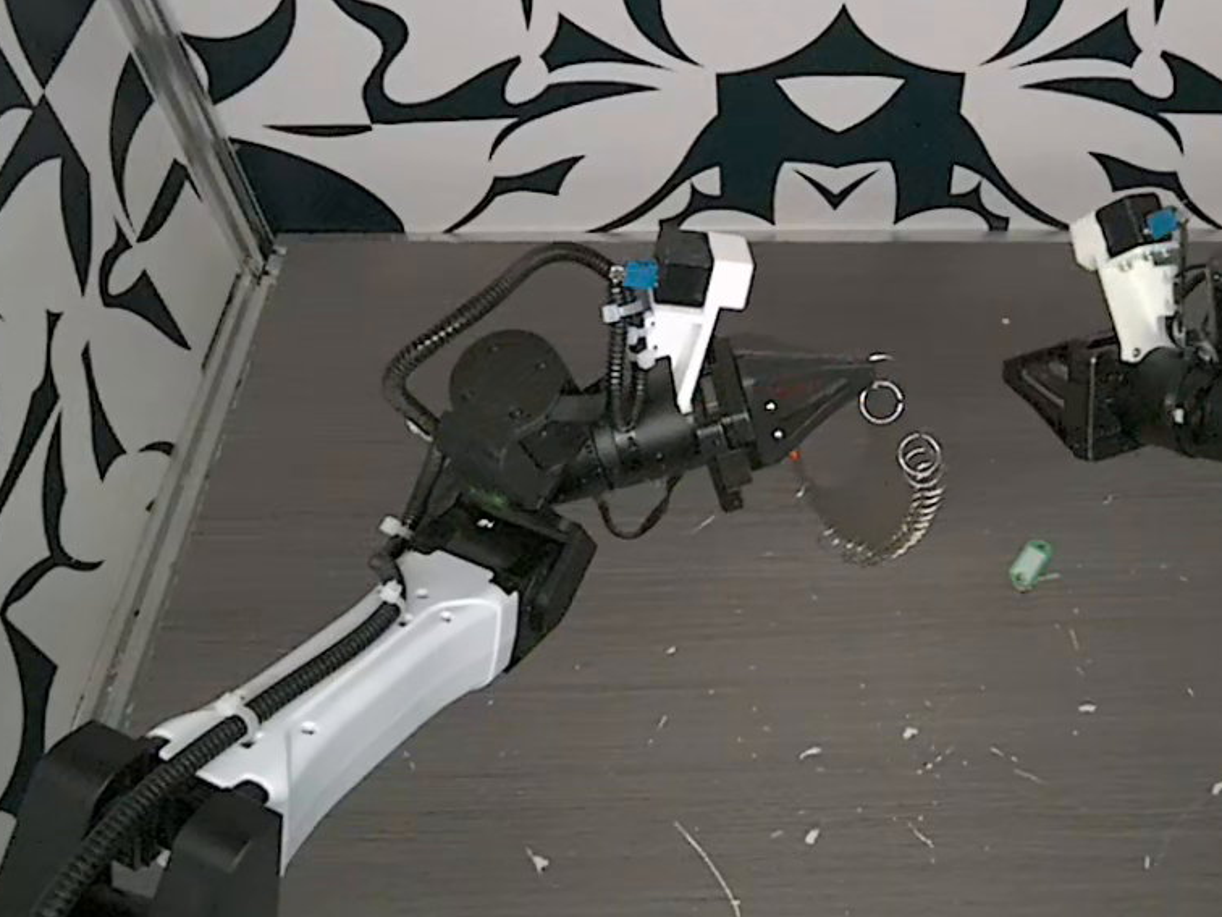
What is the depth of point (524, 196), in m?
1.249
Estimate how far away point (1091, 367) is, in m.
0.677
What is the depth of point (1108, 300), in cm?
70.5
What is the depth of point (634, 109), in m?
1.170
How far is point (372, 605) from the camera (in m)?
0.565
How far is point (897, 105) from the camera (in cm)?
116.7
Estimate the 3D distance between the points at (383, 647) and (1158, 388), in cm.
42.1
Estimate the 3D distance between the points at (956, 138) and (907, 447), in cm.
57.7
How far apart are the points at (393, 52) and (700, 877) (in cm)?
75.8
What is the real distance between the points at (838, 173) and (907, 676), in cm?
52.1
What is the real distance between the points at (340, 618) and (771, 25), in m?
0.717
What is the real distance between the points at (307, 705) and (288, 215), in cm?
90.3
